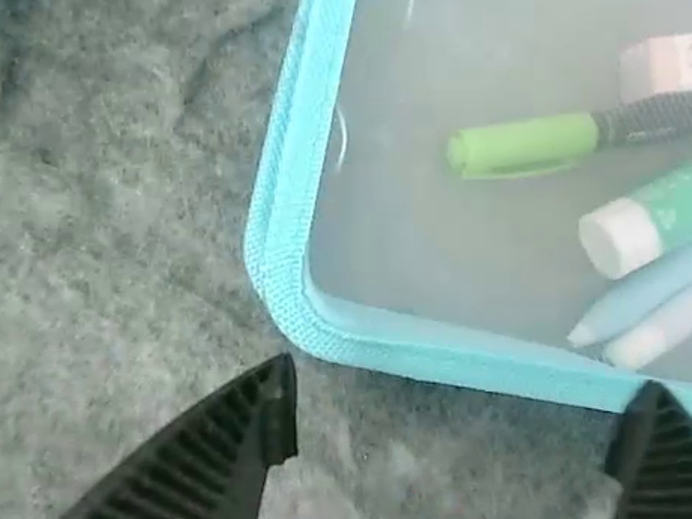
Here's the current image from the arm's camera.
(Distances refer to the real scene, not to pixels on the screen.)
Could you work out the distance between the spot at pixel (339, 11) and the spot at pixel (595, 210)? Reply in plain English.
roughly 94 millimetres
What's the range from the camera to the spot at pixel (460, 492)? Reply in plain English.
Looks like 189 millimetres.
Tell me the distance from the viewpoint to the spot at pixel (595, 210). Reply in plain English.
Approximately 200 millimetres.
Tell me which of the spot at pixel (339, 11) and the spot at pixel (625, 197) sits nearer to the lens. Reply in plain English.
Going with the spot at pixel (339, 11).
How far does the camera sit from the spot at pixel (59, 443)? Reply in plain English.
174 millimetres or so.
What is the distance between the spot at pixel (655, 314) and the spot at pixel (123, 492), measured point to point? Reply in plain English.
166 millimetres or so.
